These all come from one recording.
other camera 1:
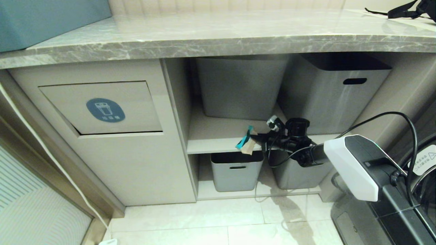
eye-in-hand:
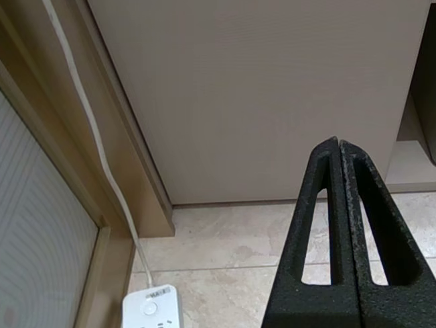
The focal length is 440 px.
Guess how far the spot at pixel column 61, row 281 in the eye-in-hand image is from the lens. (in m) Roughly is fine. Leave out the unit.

0.61

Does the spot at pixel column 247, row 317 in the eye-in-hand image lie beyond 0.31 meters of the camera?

Yes.

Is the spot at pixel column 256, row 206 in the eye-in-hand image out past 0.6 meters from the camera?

Yes.

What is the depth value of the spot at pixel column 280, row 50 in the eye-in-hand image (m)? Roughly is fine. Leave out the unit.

0.56

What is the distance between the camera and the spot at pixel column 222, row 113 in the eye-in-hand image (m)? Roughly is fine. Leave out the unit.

0.65

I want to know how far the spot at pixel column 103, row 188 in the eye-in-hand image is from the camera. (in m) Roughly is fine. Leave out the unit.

0.71

